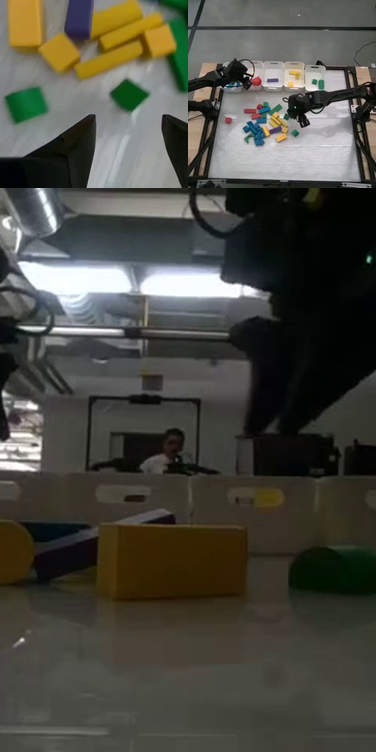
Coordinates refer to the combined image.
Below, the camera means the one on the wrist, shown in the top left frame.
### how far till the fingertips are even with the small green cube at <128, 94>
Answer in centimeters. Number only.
8.1

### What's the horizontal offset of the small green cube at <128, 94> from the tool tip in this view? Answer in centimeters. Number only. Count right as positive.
0.8

